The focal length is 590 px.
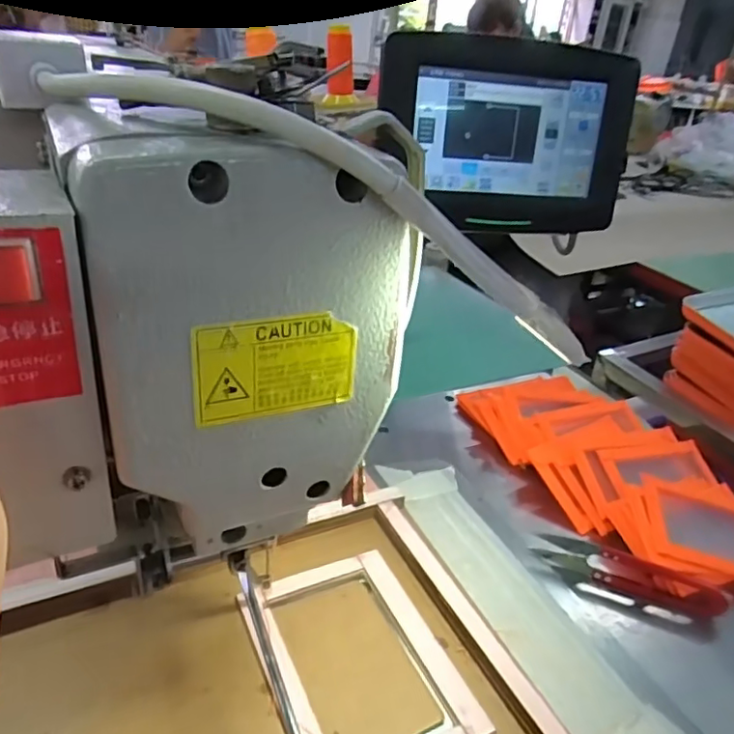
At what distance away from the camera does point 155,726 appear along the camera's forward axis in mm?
284

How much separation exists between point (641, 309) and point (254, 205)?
7.958 feet

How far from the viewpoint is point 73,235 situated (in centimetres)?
16.9

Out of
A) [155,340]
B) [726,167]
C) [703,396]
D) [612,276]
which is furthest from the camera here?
[612,276]

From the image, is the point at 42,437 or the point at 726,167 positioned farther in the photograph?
the point at 726,167

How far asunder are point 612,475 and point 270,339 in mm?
334

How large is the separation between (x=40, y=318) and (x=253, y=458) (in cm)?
9.1

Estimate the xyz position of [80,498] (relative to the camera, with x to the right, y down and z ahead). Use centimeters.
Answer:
(-10.2, 4.7, 21.1)

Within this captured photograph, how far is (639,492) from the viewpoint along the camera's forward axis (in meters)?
0.417

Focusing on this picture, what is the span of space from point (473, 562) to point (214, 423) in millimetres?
239

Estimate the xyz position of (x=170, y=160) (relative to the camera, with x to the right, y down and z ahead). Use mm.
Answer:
(-58, -61, 174)

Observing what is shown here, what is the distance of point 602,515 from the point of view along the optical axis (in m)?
0.419

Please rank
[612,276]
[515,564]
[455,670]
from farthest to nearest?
1. [612,276]
2. [515,564]
3. [455,670]

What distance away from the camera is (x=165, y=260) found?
18.1 cm

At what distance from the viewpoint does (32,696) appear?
28.1 cm

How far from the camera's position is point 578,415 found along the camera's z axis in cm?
48.5

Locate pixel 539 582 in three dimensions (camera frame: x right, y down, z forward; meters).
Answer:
(0.109, 0.137, 0.376)

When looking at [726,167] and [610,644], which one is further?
[726,167]

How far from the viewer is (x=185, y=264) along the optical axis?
0.606 feet

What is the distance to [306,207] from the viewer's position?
0.648 ft

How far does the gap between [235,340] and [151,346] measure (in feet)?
0.089

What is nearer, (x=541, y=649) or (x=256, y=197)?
(x=256, y=197)

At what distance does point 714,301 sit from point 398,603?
0.742 meters
